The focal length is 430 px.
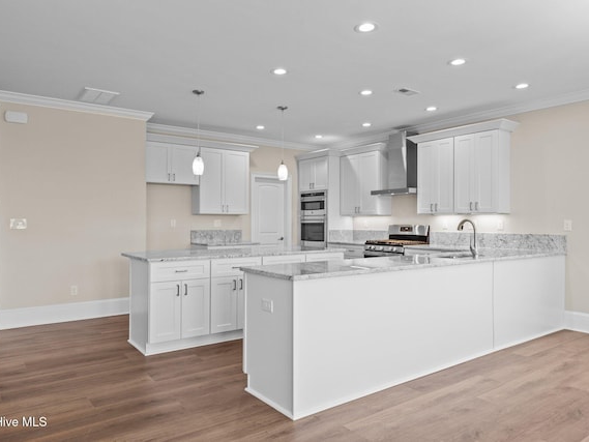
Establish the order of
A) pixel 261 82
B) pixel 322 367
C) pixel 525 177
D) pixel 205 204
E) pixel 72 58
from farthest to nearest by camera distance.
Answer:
pixel 205 204 → pixel 525 177 → pixel 261 82 → pixel 72 58 → pixel 322 367

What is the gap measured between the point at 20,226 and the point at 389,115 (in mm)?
4790

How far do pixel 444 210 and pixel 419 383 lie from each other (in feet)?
10.2

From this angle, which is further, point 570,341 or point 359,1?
point 570,341

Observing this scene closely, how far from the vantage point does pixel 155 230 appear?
20.8 ft

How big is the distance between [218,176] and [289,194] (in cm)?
170

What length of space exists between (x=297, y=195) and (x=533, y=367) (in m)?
5.14

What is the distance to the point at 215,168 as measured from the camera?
21.7 ft

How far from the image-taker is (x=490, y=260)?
4.01 metres

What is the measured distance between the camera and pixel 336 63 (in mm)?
3865

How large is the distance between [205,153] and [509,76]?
4.18 metres

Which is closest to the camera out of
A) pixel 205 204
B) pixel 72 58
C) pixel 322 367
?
pixel 322 367

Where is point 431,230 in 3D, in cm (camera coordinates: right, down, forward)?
(200, 14, 632)

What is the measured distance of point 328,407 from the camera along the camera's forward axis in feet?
9.14

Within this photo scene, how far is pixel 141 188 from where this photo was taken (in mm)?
5679

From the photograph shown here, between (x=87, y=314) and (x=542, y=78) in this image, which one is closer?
(x=542, y=78)

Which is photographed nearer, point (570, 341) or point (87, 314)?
point (570, 341)

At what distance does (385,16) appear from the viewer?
2.97 metres

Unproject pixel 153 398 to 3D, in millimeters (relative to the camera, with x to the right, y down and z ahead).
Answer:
(-976, 1226, 2931)

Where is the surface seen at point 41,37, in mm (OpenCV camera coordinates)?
(-1973, -1430, 3282)

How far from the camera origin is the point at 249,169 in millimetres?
7432

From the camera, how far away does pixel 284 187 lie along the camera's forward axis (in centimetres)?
794

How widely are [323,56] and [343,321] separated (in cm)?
225
